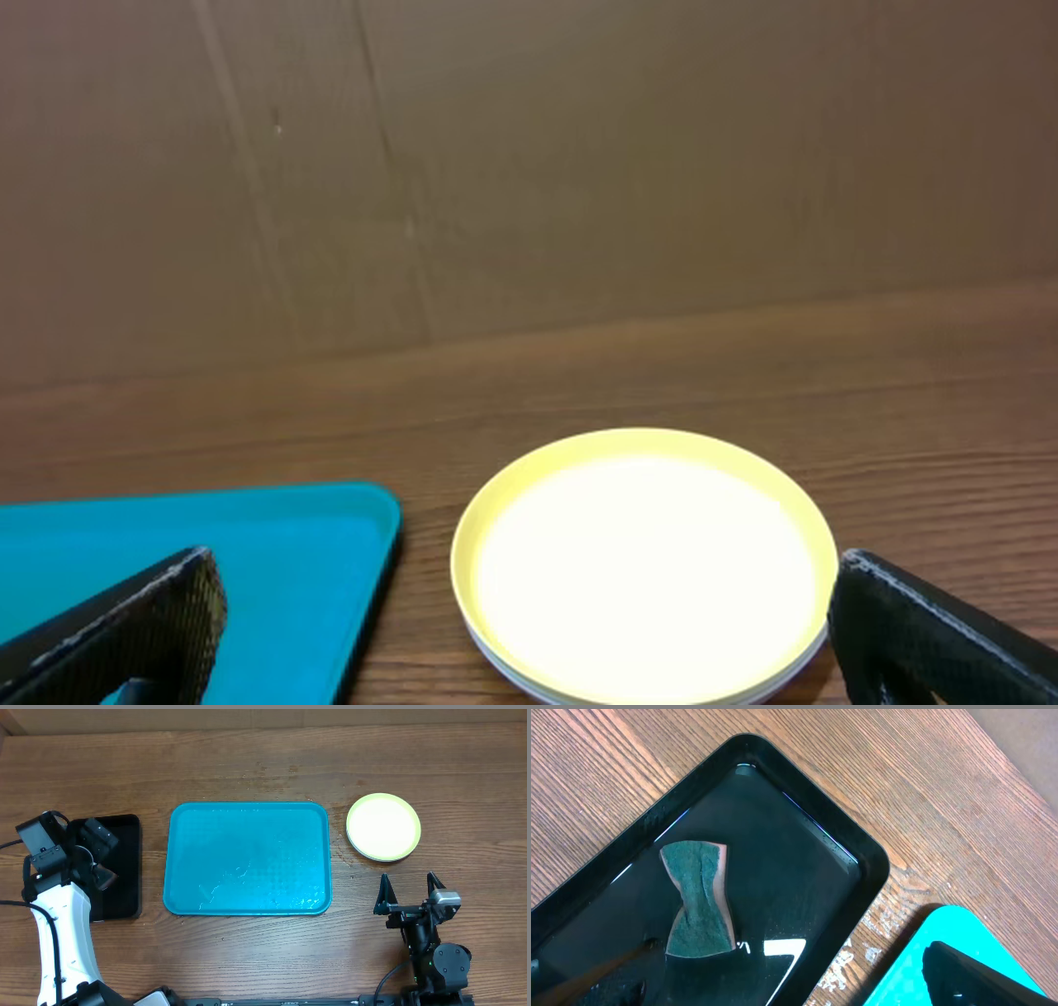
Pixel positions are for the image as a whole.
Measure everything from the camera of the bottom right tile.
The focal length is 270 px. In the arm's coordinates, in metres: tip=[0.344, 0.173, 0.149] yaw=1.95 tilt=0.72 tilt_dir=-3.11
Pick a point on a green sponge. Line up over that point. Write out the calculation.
Green sponge: pixel (700, 900)
Spot straight below the gripper: (745, 930)
Error right in the image ≈ -0.038 m
Error up in the image ≈ 0.024 m
Image right, in the arm's axes = (cos(yaw), sin(yaw)) = (cos(1.95), sin(1.95)) = (-0.370, 0.929)
Image up, in the arm's axes = (-sin(yaw), cos(yaw)) = (-0.929, -0.370)
Move = error right × image right + error up × image up = -0.038 × (-0.370, 0.929) + 0.024 × (-0.929, -0.370) = (-0.008, -0.044) m
Goal = tip + move = (0.344, 0.173) + (-0.008, -0.044) = (0.336, 0.129) m
Distance to move = √((-0.008)² + (-0.044)²) = 0.045 m
Lined up before moving (within 0.02 m)? 0.045 ≥ 0.02, so no
